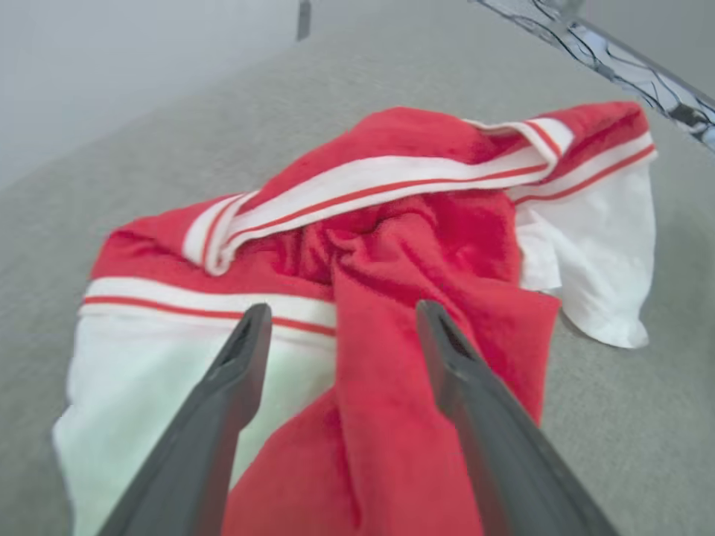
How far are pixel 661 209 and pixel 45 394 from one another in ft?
1.555

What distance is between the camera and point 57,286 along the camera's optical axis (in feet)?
0.610

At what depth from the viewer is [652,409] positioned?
23.8 cm

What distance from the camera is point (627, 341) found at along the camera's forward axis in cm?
25.2

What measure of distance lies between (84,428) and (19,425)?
0.092ft

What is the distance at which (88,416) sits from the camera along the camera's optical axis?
0.512ft

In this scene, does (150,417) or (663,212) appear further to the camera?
(663,212)

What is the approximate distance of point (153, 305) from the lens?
181mm

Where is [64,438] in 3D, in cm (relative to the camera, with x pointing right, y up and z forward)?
(-12.5, -7.3, 15.1)

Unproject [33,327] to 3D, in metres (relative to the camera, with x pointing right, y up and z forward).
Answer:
(-0.160, -0.029, 0.173)

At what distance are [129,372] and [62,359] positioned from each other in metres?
0.034

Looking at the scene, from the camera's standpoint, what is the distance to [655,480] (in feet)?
0.703

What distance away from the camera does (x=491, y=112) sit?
0.352 m

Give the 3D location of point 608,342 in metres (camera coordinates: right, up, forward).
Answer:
(0.167, -0.050, 0.248)

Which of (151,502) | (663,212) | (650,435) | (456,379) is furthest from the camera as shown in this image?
(663,212)

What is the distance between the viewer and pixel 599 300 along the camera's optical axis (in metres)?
0.242

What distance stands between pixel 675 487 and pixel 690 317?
0.459 ft

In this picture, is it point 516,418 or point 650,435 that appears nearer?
point 516,418

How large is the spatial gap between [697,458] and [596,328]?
0.102m

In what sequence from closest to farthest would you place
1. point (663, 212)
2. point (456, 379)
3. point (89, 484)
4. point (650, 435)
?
point (456, 379), point (89, 484), point (650, 435), point (663, 212)

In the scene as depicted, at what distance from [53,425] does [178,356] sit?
0.191 ft

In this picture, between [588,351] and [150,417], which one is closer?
[150,417]

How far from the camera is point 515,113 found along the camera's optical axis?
364 millimetres
